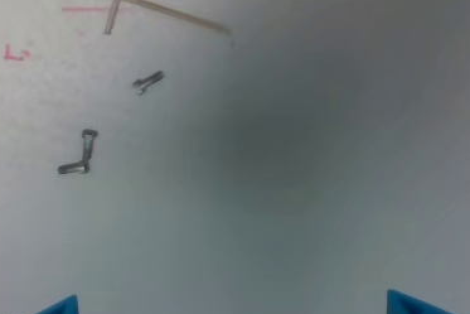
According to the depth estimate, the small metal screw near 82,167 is 39 cm from the camera.
